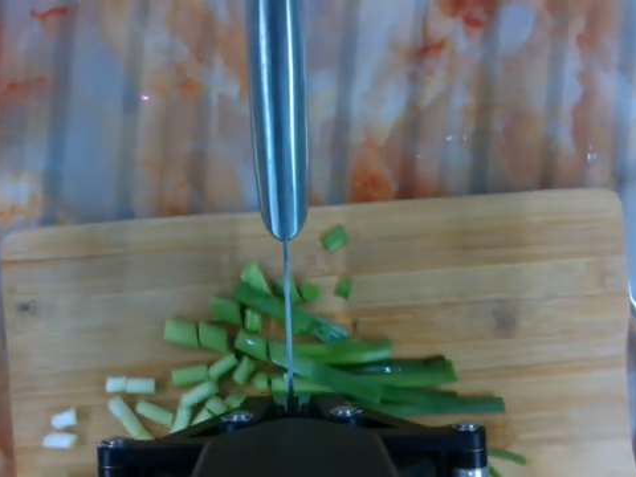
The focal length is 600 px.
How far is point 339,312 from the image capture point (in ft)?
1.070

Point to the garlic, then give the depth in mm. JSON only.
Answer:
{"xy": [379, 378], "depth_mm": 324}

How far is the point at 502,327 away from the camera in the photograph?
33.0 cm

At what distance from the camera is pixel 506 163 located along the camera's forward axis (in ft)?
1.145

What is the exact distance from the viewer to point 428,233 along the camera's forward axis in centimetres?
33.0

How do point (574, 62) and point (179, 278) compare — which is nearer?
point (179, 278)

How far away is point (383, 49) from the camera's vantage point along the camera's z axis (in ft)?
1.139

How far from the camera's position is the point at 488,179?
34.8cm

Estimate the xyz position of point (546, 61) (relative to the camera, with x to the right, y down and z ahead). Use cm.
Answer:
(13.1, -10.2, 35.2)

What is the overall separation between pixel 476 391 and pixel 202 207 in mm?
183

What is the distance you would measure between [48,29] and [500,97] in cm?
26.1

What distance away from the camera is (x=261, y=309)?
12.54 inches

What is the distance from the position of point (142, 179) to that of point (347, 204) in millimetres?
118

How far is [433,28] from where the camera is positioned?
1.145ft

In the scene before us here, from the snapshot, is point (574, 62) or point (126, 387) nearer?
point (126, 387)

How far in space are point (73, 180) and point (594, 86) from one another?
0.303 meters

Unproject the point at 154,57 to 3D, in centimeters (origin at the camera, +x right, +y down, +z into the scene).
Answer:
(-9.3, -10.3, 34.0)

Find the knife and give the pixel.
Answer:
(278, 119)
